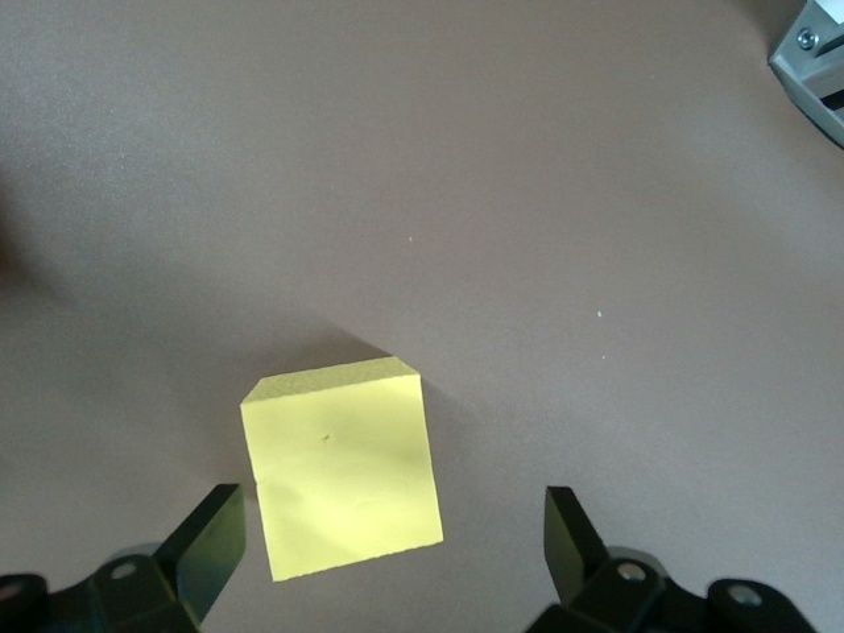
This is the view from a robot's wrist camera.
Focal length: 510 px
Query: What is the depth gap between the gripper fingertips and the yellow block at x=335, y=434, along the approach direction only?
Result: 0.9 cm.
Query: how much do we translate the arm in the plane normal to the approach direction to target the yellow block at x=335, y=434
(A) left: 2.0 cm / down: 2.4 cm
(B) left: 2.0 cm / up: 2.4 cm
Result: (B)
